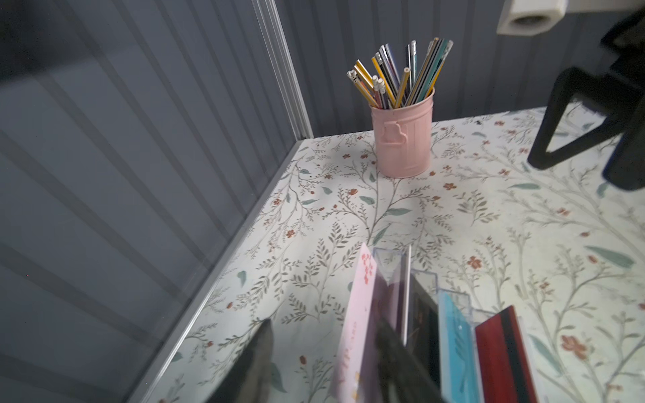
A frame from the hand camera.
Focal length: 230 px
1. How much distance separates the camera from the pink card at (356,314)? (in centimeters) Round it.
14 cm.
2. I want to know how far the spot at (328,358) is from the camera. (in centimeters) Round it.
22 cm.
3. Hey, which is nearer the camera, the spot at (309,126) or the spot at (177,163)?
The spot at (177,163).
